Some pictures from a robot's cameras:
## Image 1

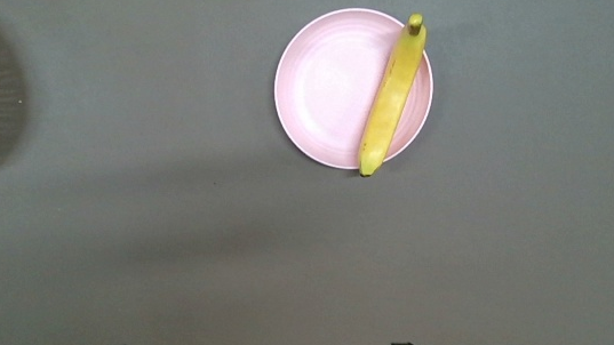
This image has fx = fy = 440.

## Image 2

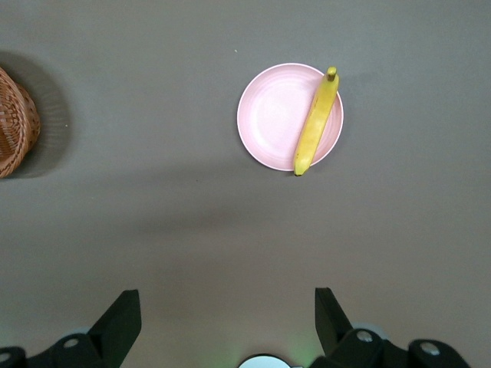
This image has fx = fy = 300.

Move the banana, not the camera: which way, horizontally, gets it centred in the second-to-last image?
Left
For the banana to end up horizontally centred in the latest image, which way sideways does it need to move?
Left
